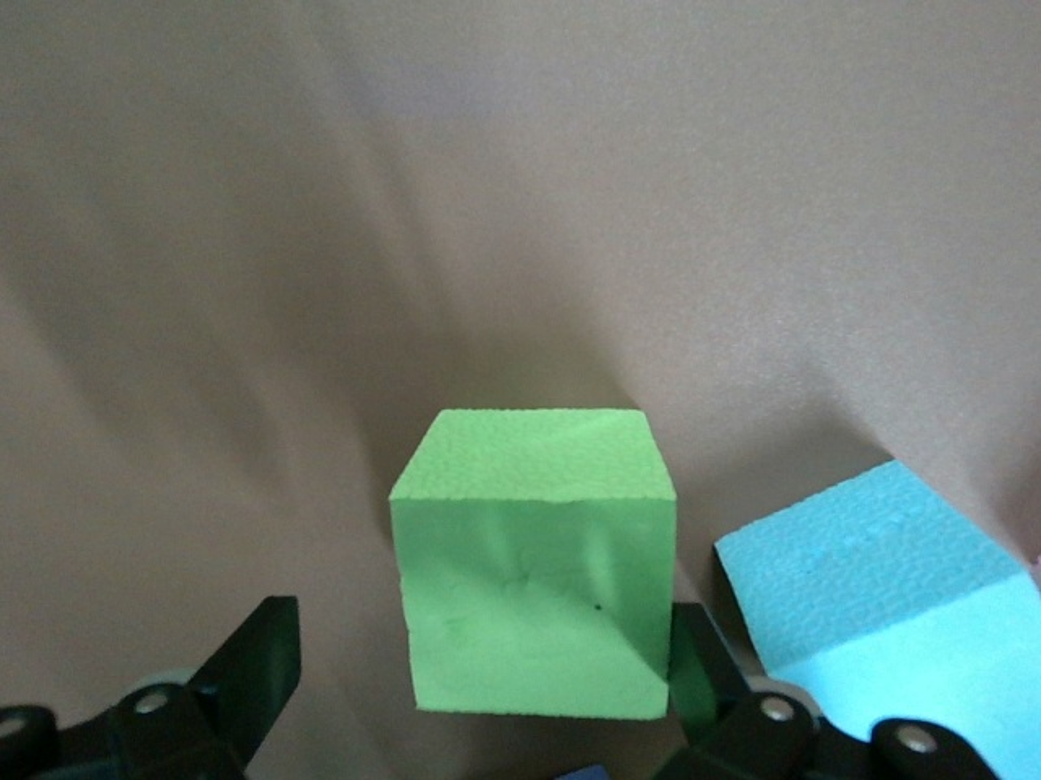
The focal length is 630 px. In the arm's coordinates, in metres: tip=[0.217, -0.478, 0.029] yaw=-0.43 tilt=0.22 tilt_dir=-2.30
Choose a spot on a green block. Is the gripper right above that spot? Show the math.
Green block: at (537, 561)
Where the gripper would land: (486, 635)
Gap right in the image ≈ 0.015 m
Gap up in the image ≈ 0.033 m
Image right, in the arm's axes = (cos(yaw), sin(yaw)) = (cos(-0.43), sin(-0.43)) = (0.909, -0.417)
Image up, in the arm's axes = (-sin(yaw), cos(yaw)) = (0.417, 0.909)
Move = gap right * image right + gap up * image up = 0.015 * (0.909, -0.417) + 0.033 * (0.417, 0.909) = (0.027, 0.024) m
New position = tip + move = (0.217, -0.478) + (0.027, 0.024) = (0.244, -0.454) m
Length of the move = sqrt(0.027^2 + 0.024^2) = 0.036 m
Lined up (within 0.02 m)? 0.036 >= 0.02, so no
